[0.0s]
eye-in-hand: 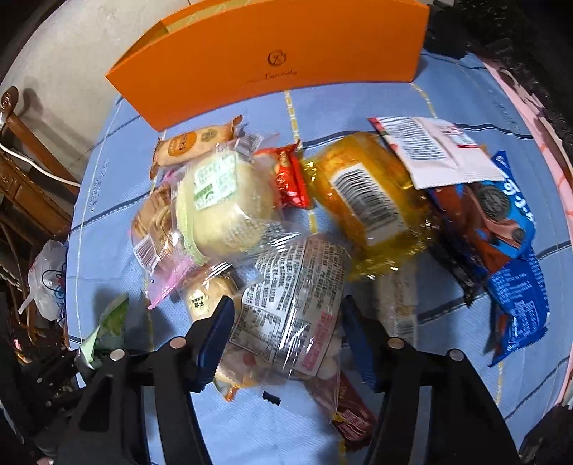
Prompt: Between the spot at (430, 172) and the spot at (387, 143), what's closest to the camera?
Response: spot at (430, 172)

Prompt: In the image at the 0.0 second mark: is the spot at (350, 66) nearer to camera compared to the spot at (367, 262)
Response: nope

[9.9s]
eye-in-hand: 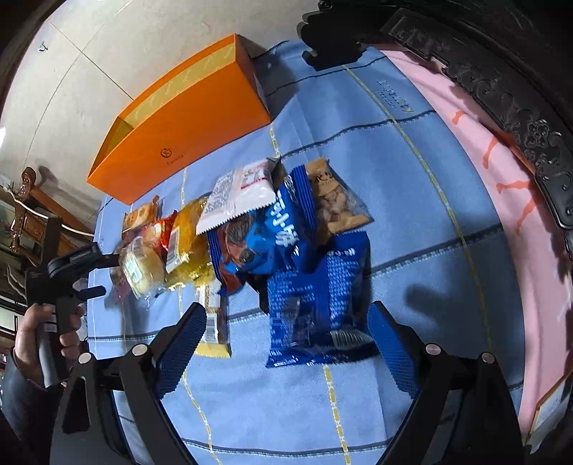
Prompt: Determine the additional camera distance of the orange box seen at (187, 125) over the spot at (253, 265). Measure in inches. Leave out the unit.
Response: 3.5

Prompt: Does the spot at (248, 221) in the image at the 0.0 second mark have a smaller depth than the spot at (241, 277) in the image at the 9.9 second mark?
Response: yep

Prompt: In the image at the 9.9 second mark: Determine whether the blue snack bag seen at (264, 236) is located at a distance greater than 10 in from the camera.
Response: nope

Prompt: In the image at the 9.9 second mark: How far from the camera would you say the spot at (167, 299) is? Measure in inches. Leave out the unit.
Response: 9.8

